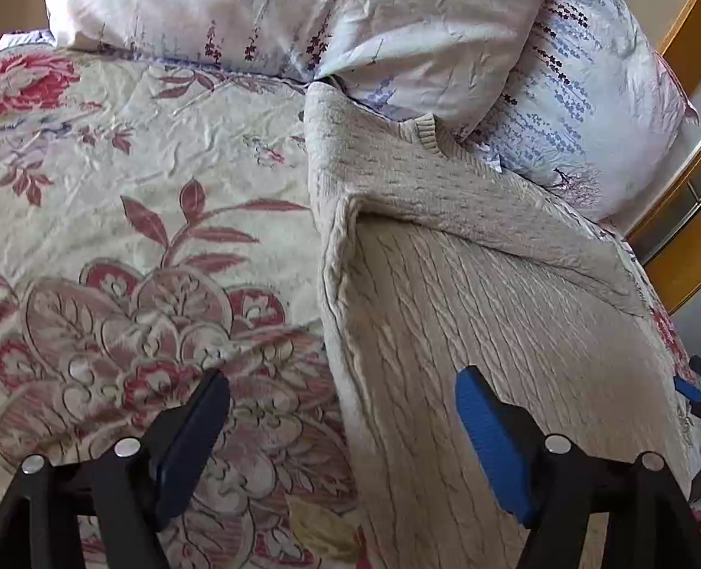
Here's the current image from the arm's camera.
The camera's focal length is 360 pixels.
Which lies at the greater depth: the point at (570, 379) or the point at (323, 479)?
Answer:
the point at (570, 379)
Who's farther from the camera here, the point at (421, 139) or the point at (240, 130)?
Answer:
the point at (421, 139)
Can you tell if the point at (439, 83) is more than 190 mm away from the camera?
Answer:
yep
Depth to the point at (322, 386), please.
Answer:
roughly 145 mm
